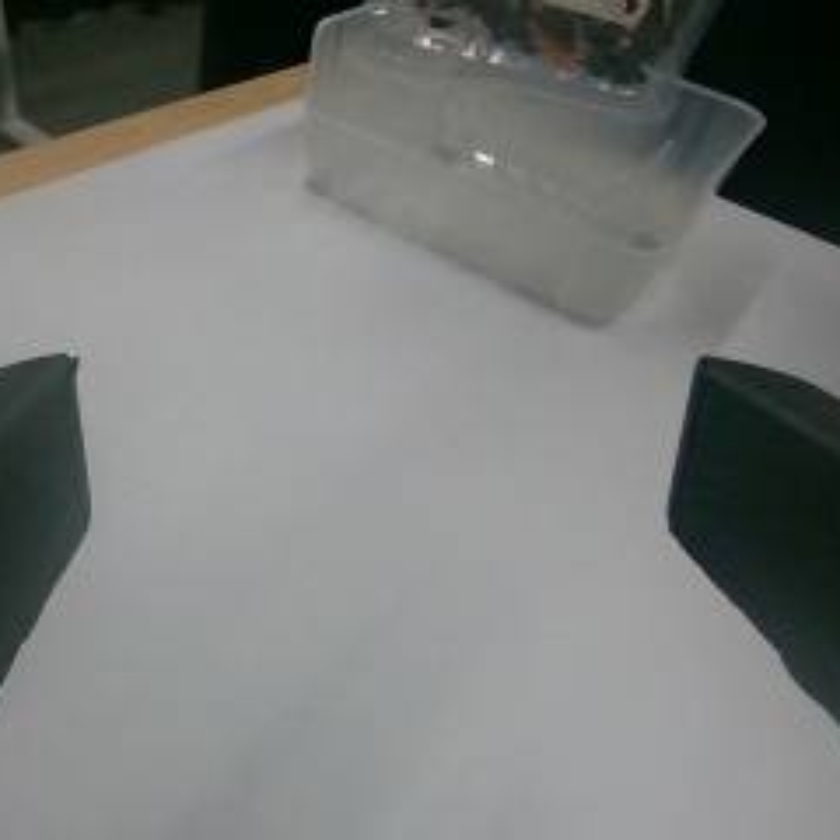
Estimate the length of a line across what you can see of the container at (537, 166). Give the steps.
True size: about 24.0 cm
Edge pixels: (314, 77), (690, 222)
Apparent size = sqrt((690 - 314)^2 + (222 - 77)^2) = 403 px
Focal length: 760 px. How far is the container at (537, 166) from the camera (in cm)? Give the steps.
Distance = focal length * true size / apparent size = 760 * 24.0 / 403 = 45.3 cm
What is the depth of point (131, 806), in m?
0.210
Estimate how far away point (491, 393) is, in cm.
36.0
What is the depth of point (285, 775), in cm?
22.2
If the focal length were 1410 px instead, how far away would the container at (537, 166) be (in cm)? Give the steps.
Distance = focal length * true size / apparent size = 1410 * 24.0 / 403 = 84.0 cm
